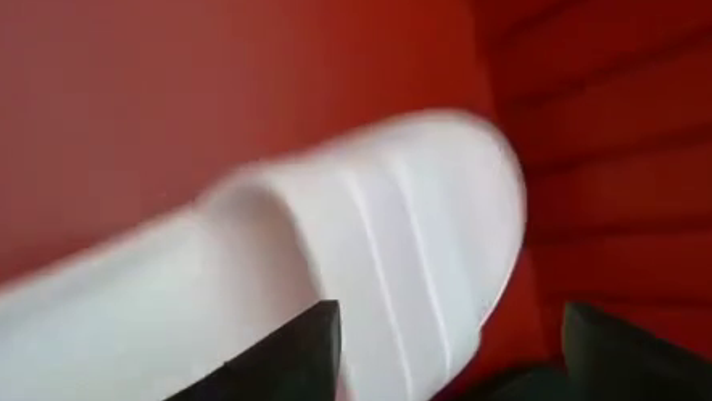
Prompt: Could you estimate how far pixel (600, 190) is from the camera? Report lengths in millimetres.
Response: 203

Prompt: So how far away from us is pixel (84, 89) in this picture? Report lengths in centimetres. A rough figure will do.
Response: 15

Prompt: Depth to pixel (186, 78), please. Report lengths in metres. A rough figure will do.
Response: 0.17

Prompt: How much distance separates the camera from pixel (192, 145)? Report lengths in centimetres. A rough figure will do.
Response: 17

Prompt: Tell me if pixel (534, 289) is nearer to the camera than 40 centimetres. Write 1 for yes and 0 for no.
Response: 1

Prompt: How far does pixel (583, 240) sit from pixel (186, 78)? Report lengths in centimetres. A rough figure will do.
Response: 17

